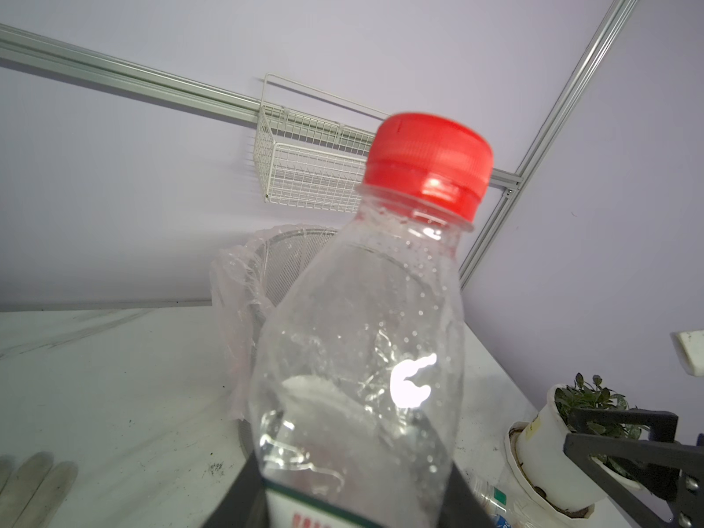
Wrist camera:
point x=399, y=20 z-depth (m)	0.489
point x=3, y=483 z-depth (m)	0.340
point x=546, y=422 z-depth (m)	0.537
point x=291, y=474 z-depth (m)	0.061
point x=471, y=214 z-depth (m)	0.080
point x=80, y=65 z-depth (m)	0.370
